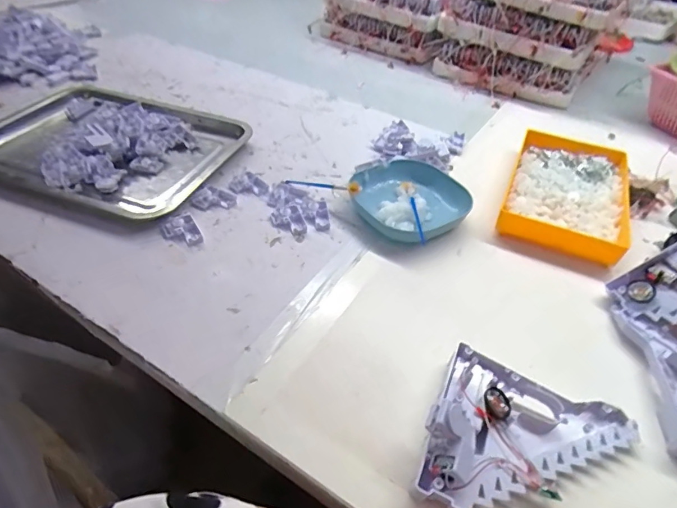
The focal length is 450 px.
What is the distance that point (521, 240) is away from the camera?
21.68 inches

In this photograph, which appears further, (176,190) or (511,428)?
(176,190)

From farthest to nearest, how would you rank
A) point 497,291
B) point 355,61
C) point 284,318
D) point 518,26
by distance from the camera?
point 355,61, point 518,26, point 497,291, point 284,318

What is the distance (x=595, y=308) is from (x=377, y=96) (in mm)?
560

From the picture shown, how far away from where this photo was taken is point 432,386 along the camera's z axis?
0.405 metres

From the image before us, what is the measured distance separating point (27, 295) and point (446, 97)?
879 mm

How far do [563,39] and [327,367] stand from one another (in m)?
0.748

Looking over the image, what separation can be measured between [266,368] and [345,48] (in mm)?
834

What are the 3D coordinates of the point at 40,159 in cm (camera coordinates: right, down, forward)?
(-40.7, -12.8, 60.9)

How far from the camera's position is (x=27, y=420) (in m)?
0.642

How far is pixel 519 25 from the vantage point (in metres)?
0.808

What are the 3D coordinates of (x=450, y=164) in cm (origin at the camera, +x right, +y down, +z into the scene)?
(16.7, -13.4, 66.9)

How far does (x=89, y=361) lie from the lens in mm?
631

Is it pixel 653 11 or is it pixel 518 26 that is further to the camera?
pixel 653 11

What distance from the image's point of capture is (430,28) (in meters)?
0.919

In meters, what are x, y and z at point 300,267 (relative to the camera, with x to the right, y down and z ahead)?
(-0.042, 0.016, 0.501)

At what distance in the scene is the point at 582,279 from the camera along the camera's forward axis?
1.678 ft

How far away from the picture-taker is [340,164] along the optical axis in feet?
2.139

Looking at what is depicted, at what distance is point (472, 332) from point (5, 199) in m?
0.583

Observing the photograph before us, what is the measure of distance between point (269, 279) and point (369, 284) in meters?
0.108

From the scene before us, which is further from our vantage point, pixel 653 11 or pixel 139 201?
pixel 653 11

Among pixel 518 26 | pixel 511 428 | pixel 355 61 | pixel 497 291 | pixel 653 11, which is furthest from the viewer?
pixel 653 11

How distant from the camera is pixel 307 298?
46.6 cm
